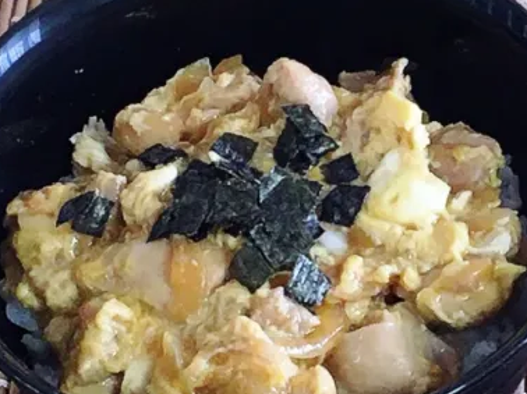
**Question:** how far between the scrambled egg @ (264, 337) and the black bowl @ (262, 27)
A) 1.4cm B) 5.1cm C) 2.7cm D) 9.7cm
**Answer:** D)

